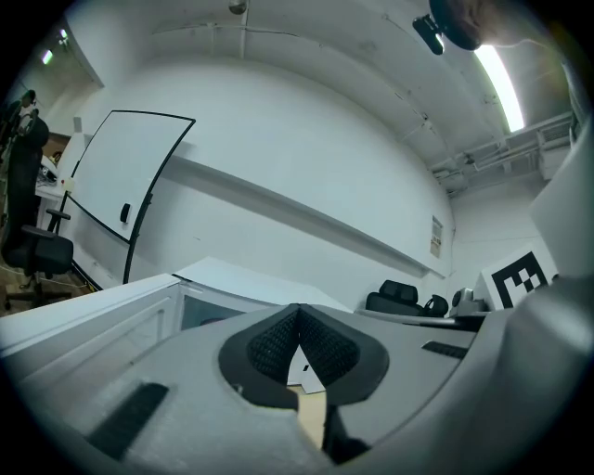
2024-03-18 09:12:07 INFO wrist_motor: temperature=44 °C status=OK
(1) Does the spot located at (213,288) lie farther from the camera than the point at (322,318)?
Solution: yes
(2) Checking: how far is the spot located at (213,288) from the point at (387,253) (cm)? No need to be exact.
Solution: 154
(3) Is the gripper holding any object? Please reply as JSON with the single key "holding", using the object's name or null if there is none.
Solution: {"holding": null}
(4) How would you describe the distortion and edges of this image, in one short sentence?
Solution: The image has strong fisheye distortion with dark, rounded corners.
(5) Tell me if the point at (225,265) is beyond 28 centimetres from the camera.
Solution: yes
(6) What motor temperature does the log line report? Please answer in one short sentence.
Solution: The log line reports a motor temperature of 44 °C.
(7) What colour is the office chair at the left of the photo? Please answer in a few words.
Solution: Black.
